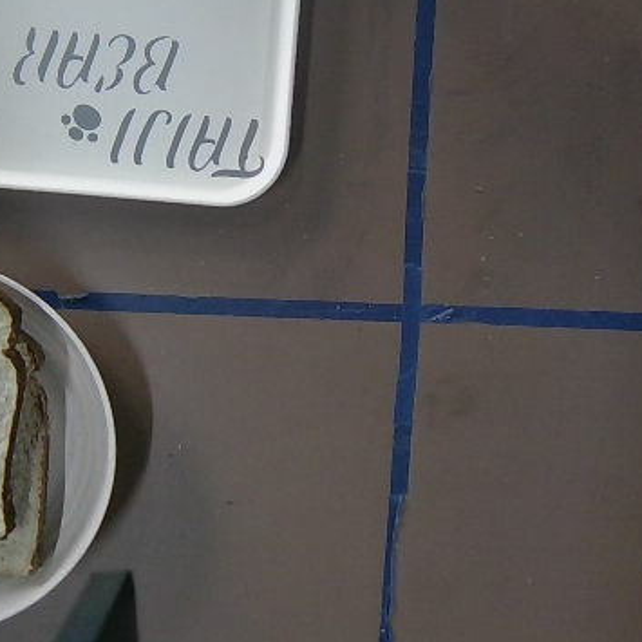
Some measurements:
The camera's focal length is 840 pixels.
The lateral shift required before the jaws line up with the tray at x=17, y=18 is 6.7 inches to the left.
The forward offset of the tray at x=17, y=18 from the gripper's fingertips along the gripper's axis is 11.5 inches.
